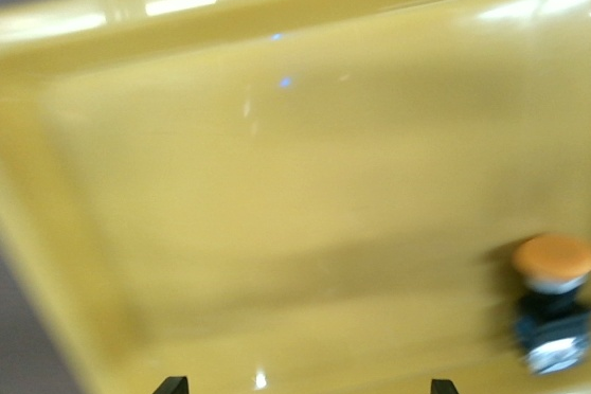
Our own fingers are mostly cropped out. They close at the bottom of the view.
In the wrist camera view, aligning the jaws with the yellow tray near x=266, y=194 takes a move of 28 mm left and 77 mm up.
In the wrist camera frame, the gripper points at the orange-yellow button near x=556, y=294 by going up.
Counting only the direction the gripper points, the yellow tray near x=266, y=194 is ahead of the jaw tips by 62 mm.
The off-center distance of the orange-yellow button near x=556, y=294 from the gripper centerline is 132 mm right.
